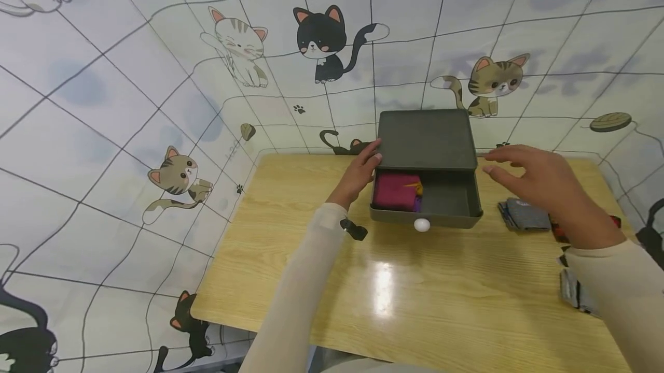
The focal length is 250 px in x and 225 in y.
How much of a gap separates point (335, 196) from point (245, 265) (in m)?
0.352

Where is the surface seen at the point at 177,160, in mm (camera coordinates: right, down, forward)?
(-335, -67, 547)

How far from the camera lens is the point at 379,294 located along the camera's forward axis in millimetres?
558

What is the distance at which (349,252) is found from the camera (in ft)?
2.079

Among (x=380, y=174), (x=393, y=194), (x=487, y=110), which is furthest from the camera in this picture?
(x=487, y=110)

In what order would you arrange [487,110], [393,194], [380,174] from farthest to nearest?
1. [487,110]
2. [380,174]
3. [393,194]

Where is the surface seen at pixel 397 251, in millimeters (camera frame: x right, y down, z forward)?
(172, 175, 609)

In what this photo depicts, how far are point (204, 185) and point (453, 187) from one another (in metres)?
0.590

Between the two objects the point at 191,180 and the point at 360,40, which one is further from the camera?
the point at 191,180

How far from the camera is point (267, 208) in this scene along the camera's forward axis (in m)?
0.771

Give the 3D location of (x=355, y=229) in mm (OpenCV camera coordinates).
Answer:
(55, 94, 491)

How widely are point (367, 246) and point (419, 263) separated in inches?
5.10

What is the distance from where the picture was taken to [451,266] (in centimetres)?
56.8

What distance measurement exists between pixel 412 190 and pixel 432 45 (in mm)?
329

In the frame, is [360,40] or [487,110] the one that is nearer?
[360,40]

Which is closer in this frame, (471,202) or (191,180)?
(471,202)

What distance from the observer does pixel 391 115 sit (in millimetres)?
601

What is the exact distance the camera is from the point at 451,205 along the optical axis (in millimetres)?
498

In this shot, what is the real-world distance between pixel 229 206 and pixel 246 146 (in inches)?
8.49

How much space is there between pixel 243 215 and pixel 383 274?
0.449m

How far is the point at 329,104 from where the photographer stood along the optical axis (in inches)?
25.50

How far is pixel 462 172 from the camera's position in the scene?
0.546 m

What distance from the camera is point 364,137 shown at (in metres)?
0.757
